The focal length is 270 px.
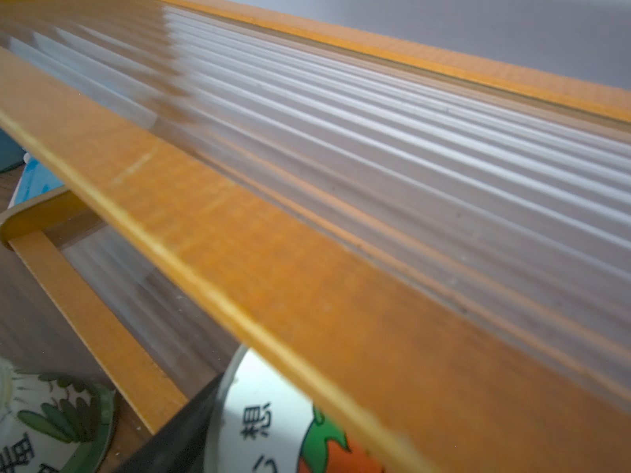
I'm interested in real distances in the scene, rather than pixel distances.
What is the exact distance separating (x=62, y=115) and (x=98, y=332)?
176mm

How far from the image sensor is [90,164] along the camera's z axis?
69mm

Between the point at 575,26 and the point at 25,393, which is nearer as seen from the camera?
the point at 25,393

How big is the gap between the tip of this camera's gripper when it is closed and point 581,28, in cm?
40.1

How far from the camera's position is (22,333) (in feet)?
0.820

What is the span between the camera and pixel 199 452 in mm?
85

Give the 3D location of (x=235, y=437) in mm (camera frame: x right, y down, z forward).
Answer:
(-23, 54, 78)

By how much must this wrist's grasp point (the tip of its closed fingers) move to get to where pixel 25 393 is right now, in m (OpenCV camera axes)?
(-0.166, 0.029, 0.064)

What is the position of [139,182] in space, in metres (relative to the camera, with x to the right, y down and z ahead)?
(-0.041, -0.012, 0.066)

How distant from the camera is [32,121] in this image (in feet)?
0.256

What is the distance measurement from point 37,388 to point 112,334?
43 mm

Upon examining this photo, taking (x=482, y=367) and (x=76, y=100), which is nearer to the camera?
(x=482, y=367)

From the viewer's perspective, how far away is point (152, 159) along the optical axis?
7.2cm

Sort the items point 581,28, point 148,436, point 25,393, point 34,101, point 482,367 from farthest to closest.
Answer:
point 581,28, point 148,436, point 25,393, point 34,101, point 482,367

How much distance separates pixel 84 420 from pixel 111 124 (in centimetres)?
19.1

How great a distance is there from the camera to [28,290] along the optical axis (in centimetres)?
27.4

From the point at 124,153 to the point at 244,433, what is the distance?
0.079 m

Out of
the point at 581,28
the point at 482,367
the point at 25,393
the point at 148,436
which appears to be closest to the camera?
the point at 482,367

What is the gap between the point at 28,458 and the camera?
0.151 meters

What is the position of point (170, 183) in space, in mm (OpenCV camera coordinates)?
(-34, -12, 67)

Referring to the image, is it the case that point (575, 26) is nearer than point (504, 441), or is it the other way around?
point (504, 441)

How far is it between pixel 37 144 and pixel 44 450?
0.174 metres

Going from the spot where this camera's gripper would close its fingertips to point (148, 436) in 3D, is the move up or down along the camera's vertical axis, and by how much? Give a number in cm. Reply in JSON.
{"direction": "down", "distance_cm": 7.9}

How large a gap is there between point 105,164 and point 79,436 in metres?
0.190

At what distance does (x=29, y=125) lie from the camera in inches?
3.02

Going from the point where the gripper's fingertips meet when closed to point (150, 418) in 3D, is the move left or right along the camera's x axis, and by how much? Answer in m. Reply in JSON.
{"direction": "left", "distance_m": 0.106}

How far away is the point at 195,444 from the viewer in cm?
8.3
